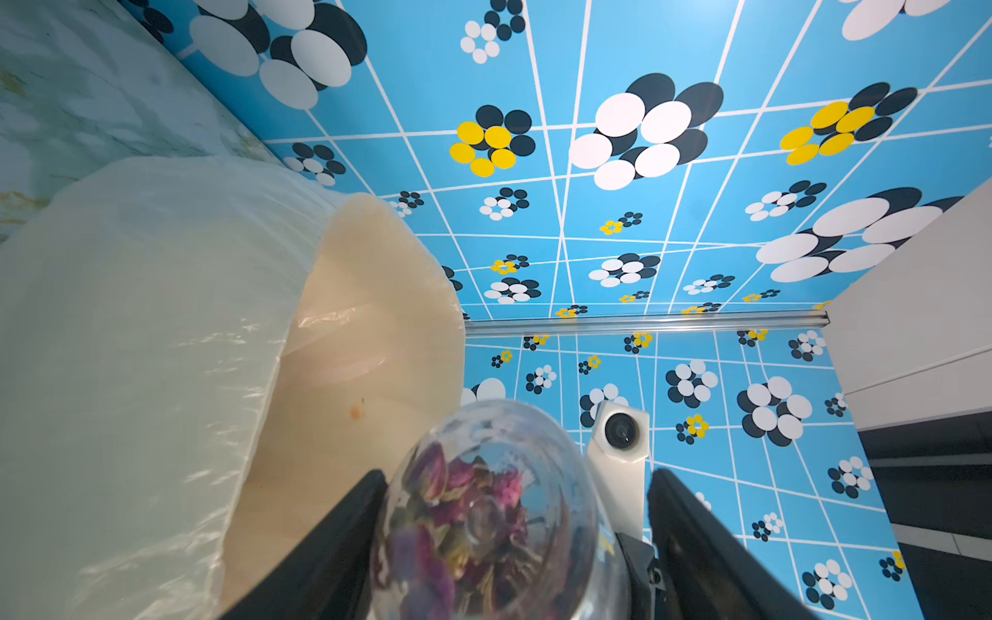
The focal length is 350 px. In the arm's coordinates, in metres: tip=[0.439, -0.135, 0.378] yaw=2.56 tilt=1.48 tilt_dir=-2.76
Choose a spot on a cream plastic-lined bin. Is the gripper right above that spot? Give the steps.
Cream plastic-lined bin: at (349, 300)
Going straight down, the gripper lands at: (219, 488)
Offset right in the picture: about 0.106 m
Offset up in the picture: about 0.119 m
Picture right, in the arm's axes = (cos(yaw), sin(yaw)) = (cos(2.56), sin(2.56)) = (-0.836, 0.549)
Picture up, in the arm's axes = (-sin(yaw), cos(yaw)) = (-0.549, -0.836)
Move = offset right * picture right + offset up * picture up = 0.106 * (-0.836, 0.549) + 0.119 * (-0.549, -0.836) = (-0.154, -0.041) m
Goal = tip + move = (0.439, -0.135) + (-0.154, -0.041) = (0.285, -0.176) m
Distance to move = sqrt((-0.154)^2 + (-0.041)^2) = 0.159 m
Lined up (within 0.02 m)? 0.159 >= 0.02, so no
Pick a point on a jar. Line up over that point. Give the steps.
Jar: at (483, 537)
Going straight down, the gripper lands at: (219, 488)
Offset right in the picture: about -0.021 m (measured parallel to the ground, though from here the point appears right of the landing spot)
Offset up in the picture: about -0.009 m
Picture right, in the arm's axes = (cos(yaw), sin(yaw)) = (cos(2.56), sin(2.56)) = (-0.836, 0.549)
Picture up, in the arm's axes = (-sin(yaw), cos(yaw)) = (-0.549, -0.836)
Move = offset right * picture right + offset up * picture up = -0.021 * (-0.836, 0.549) + (-0.009) * (-0.549, -0.836) = (0.022, -0.004) m
Goal = tip + move = (0.439, -0.135) + (0.022, -0.004) = (0.461, -0.139) m
Distance to move = sqrt(0.022^2 + (-0.004)^2) = 0.022 m
Already lined up (within 0.02 m)? 0.022 >= 0.02, so no
